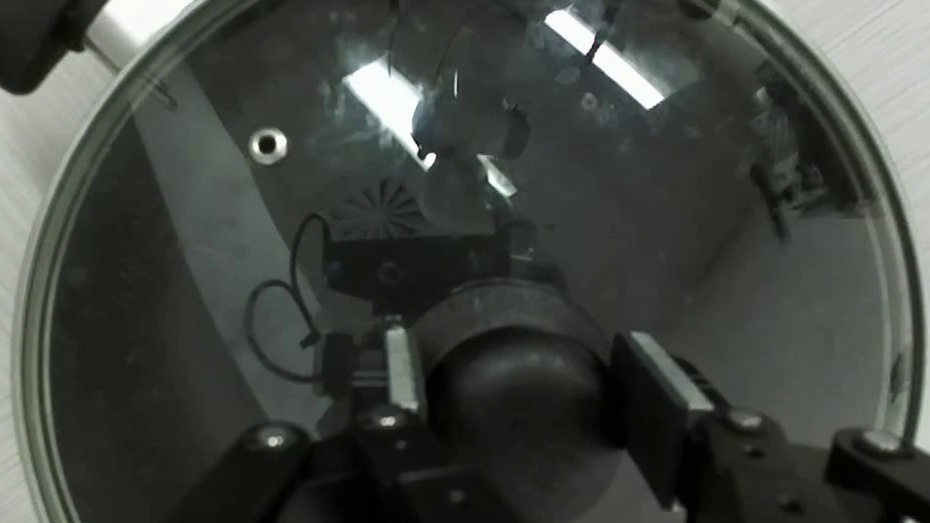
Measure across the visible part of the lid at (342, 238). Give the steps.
Real size ~ 24.1 cm
Endpoints: (22, 302), (872, 134)
Size in the image = sqrt((872 - 22)**2 + (302 - 134)**2) = 866 px
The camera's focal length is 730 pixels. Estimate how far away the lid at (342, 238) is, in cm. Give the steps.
Distance from the camera = focal length * real size / size in the image = 730 * 24.1 / 866 = 20.3 cm
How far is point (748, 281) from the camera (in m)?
0.209
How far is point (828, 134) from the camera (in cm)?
20.2
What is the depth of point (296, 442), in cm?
11.6
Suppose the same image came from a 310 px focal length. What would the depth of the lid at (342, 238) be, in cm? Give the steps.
Distance from the camera = focal length * real size / size in the image = 310 * 24.1 / 866 = 8.6 cm
